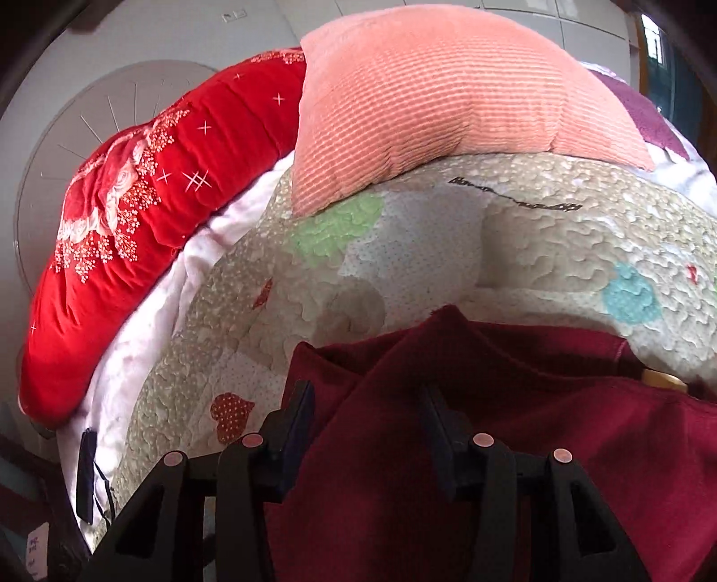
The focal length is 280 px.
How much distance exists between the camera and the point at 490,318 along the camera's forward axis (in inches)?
6.33

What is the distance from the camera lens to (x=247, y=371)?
8.11 inches

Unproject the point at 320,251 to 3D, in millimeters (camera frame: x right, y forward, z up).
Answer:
(-35, 236, 58)

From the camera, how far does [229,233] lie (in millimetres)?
329

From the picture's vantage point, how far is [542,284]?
6.10 inches

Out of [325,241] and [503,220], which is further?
[325,241]

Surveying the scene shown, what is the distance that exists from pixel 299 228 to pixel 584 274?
0.26 metres

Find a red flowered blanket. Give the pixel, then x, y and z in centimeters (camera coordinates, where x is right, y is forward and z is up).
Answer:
[148,210], at (-27.5, 26.2, 14.1)

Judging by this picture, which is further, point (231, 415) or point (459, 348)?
point (231, 415)

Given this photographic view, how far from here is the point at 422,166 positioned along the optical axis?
0.810ft

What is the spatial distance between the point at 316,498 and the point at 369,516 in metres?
0.03

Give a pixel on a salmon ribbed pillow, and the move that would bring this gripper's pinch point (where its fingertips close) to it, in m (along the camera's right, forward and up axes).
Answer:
(448,93), offset (0.070, 0.030, 0.216)

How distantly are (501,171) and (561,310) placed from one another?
0.485ft

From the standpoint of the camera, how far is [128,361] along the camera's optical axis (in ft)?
0.94

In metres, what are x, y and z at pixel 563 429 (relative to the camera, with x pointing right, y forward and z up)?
(0.097, 0.098, -0.053)

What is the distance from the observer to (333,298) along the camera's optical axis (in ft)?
0.69

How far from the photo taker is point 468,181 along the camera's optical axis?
0.21m

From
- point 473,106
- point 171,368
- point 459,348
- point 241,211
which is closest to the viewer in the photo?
point 459,348

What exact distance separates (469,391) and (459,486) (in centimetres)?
6.4
